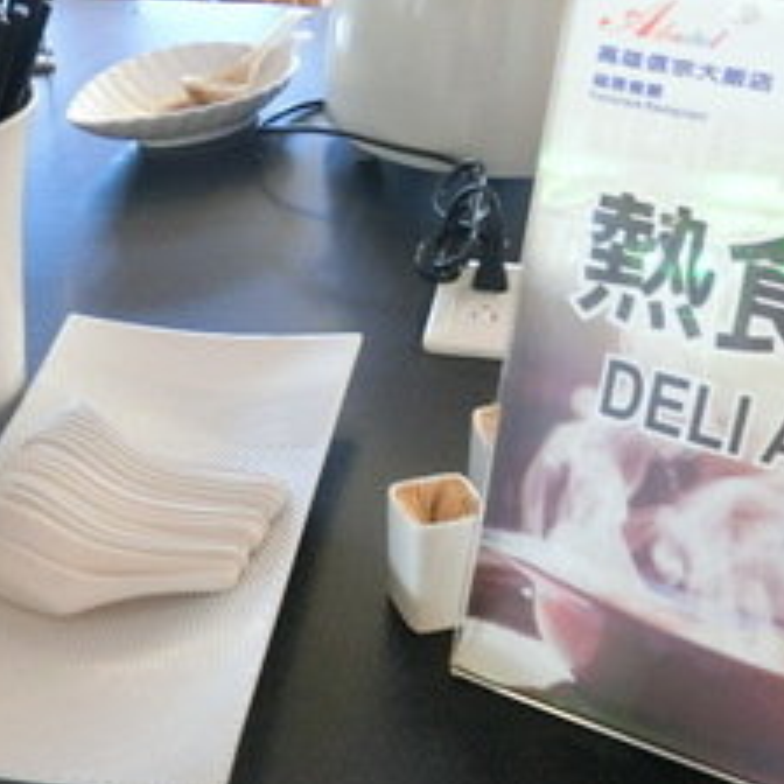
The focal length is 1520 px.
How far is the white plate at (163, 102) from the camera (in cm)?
124.5
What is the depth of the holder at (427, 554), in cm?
69.6
